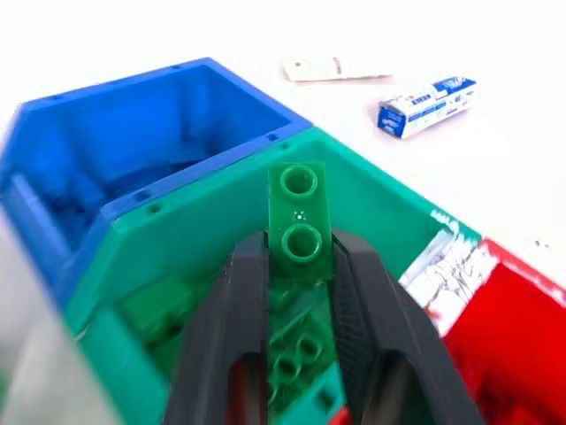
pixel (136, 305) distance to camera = 178 mm
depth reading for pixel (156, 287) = 186 mm
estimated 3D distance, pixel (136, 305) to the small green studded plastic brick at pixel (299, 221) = 125 mm
